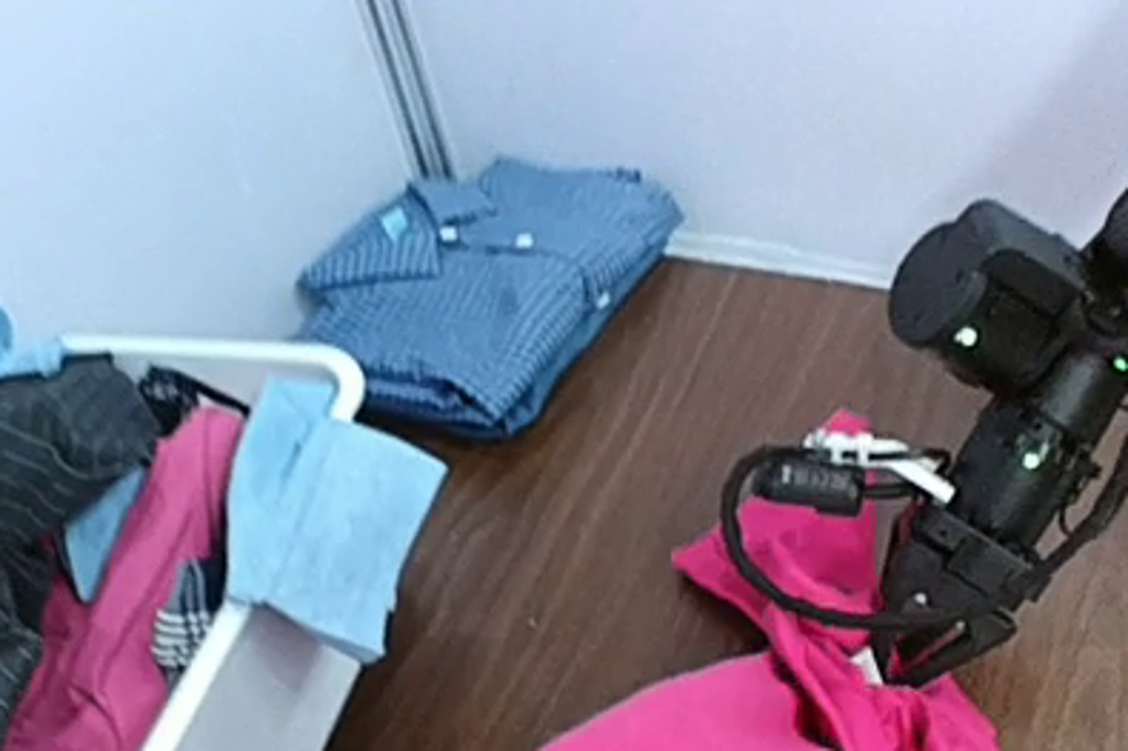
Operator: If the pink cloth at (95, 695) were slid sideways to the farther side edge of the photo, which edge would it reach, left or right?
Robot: Right
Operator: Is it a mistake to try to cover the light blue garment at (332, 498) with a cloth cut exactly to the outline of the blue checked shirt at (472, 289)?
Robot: No
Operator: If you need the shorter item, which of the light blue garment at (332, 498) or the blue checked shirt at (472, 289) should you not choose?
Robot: The blue checked shirt
